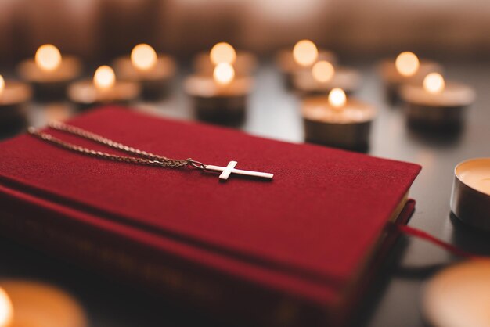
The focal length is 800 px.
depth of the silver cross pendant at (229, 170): 323 millimeters
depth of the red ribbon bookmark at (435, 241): 303 millimeters
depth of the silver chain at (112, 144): 353 millimeters
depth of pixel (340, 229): 285 millimeters
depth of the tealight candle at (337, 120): 419 millimeters
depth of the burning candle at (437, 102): 458 millimeters
